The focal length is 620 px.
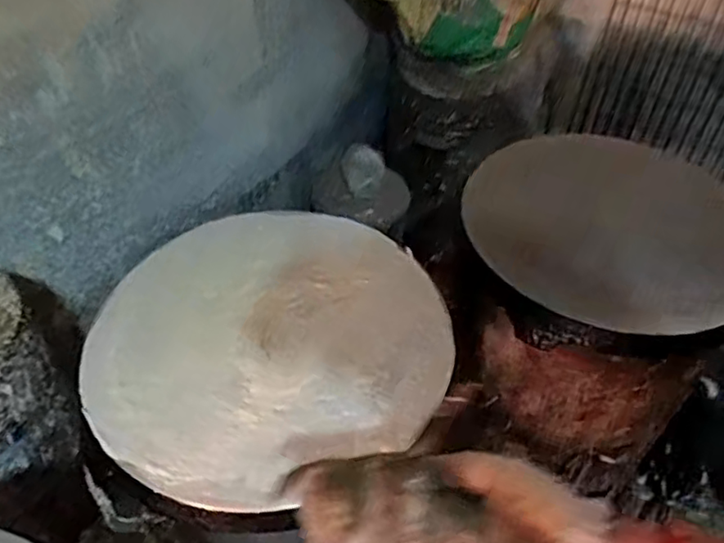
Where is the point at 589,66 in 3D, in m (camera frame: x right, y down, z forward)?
(0.883, -0.796, 2.419)

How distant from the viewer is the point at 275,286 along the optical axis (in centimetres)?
71.3

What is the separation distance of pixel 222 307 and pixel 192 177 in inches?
34.91

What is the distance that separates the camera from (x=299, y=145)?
1785mm

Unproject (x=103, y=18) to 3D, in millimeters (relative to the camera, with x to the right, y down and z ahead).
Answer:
(-463, -454, 1117)

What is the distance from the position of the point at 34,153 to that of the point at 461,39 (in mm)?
1311

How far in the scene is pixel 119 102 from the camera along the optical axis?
1225 mm

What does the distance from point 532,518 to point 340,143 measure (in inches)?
63.30

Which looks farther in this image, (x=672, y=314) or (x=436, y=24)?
(x=436, y=24)

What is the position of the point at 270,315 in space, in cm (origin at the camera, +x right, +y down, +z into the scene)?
(-10.0, 4.8, 68.1)

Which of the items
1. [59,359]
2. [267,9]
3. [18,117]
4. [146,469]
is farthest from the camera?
[267,9]

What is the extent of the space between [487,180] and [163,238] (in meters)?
0.797

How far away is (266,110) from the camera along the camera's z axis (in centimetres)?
167.5

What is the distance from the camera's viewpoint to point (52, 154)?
1.118 metres

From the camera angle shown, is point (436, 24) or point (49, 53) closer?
point (49, 53)

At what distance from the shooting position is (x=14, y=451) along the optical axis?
86.6cm

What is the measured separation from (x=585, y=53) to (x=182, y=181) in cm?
166.4

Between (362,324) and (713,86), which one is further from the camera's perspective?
(713,86)

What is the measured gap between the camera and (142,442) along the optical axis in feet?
1.927

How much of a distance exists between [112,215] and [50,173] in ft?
0.579

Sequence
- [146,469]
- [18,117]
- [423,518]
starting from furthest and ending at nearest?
[18,117] > [146,469] > [423,518]

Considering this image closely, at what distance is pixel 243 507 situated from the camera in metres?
0.545

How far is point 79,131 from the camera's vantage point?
1.153 metres
